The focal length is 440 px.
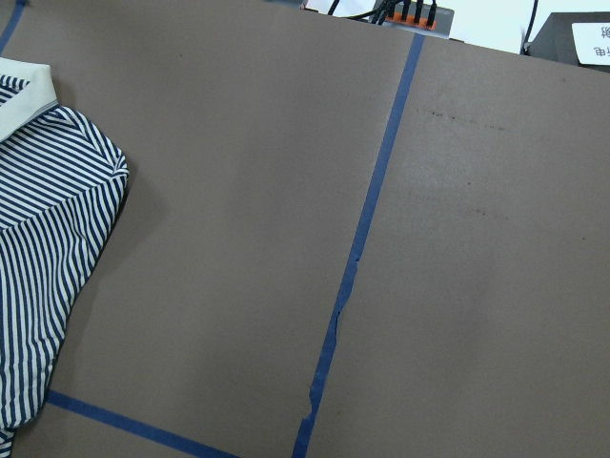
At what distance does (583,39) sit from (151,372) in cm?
51.1

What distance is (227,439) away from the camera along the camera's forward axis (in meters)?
0.338

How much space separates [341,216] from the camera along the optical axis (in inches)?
14.84

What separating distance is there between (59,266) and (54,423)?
12.6 cm

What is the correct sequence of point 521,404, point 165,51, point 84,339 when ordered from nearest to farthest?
point 521,404
point 84,339
point 165,51

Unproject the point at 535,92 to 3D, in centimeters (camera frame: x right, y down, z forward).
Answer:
(20.5, -12.1, 39.3)

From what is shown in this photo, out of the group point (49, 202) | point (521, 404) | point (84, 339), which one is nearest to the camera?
point (521, 404)

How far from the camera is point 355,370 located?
0.344 metres

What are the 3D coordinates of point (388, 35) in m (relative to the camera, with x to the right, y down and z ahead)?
(0.078, -0.182, 0.417)

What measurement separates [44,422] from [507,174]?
17.00 inches

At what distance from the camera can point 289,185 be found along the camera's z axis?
38.7 cm

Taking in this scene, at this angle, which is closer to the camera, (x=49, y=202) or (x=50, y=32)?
(x=49, y=202)

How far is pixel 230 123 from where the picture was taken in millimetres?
406

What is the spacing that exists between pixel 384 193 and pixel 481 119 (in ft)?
0.363

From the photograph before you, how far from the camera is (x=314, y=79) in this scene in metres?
0.411

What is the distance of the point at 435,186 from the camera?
0.378 meters

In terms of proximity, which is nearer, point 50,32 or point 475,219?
point 475,219

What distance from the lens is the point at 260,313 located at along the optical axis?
36.1 cm

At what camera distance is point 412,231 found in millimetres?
369

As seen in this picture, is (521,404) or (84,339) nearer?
(521,404)

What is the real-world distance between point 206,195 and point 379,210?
153 mm

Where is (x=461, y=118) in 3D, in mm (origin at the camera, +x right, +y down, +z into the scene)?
(138, -97, 392)

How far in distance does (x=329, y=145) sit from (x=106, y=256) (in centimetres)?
21.9
